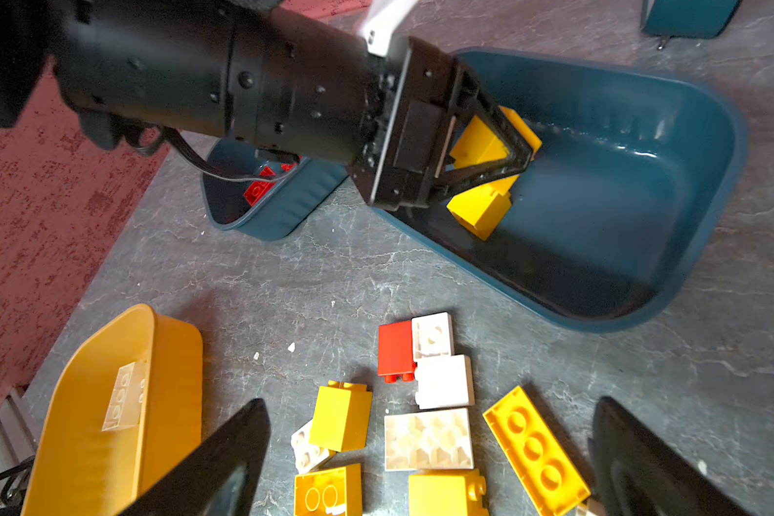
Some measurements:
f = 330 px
### Would a person facing the camera see the red brick at (396, 350) to the left of the long yellow brick at (535, 450)?
no

### To get the red brick at (396, 350) sliding toward the long yellow brick at (535, 450), which side of it do I hit, left or right, camera view?
left

